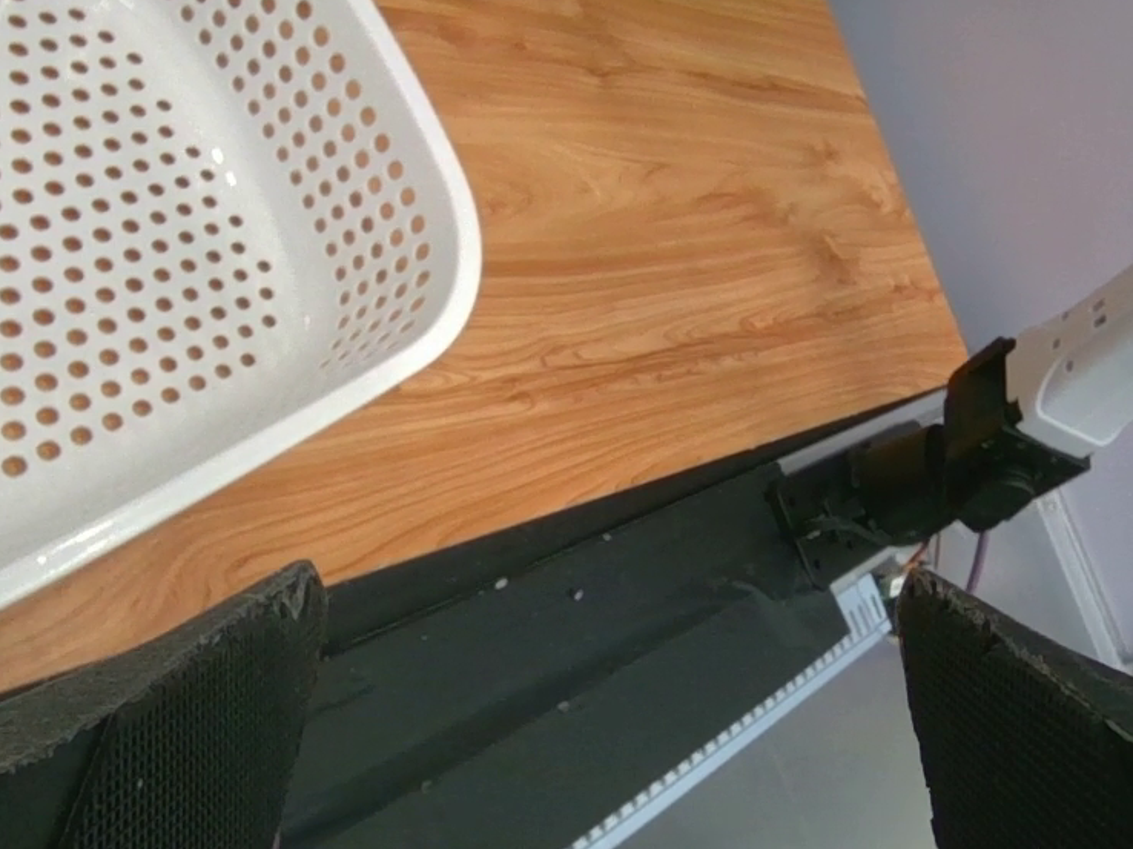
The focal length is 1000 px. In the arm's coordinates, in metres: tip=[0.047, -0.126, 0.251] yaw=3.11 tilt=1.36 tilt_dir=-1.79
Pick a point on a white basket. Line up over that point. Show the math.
White basket: at (49, 241)
Going straight down, the gripper lands at: (105, 744)
Error right in the picture: about -0.054 m
Error up in the picture: about 0.169 m
Picture right, in the arm's axes = (cos(yaw), sin(yaw)) = (cos(3.11), sin(3.11)) = (-1.000, 0.032)
Picture up, in the arm's axes = (-sin(yaw), cos(yaw)) = (-0.032, -1.000)
Move = error right * picture right + error up * picture up = -0.054 * (-1.000, 0.032) + 0.169 * (-0.032, -1.000) = (0.049, -0.171) m
Goal = tip + move = (0.047, -0.126) + (0.049, -0.171) = (0.096, -0.297) m
Length of the move = sqrt(0.049^2 + (-0.171)^2) = 0.178 m
Lined up to begin with (within 0.02 m)? 0.178 >= 0.02, so no
